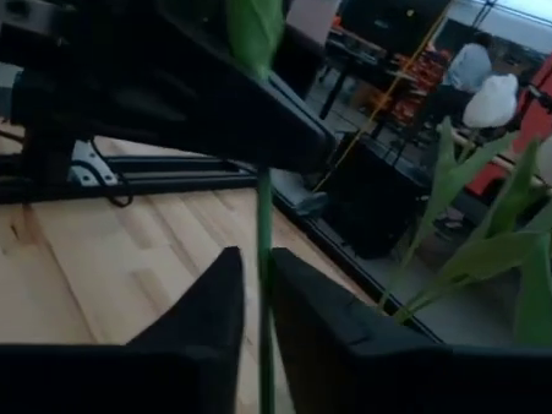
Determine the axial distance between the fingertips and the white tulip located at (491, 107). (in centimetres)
approximately 22.6 cm
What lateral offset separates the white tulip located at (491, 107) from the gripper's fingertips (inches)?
right 8.1 in
